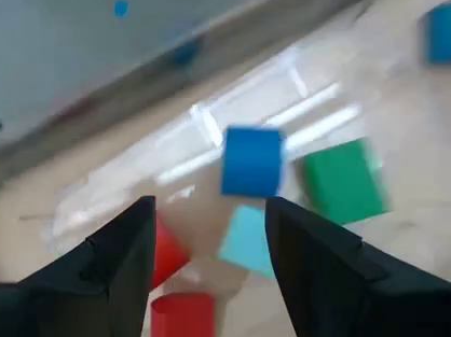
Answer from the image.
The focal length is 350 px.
Query: If a robot sorting these two by position mixed up its rule and ordered them right-to-left instead of left-to-right, which comes first, the blue block seen at column 253, row 154 or the green block seen at column 341, row 177?
Result: the green block
Query: If a gripper meant to grasp the rightmost of the blue block seen at column 253, row 154 or the green block seen at column 341, row 177 in the image slipped onto the other one, which did it end up grasping?
Result: the blue block
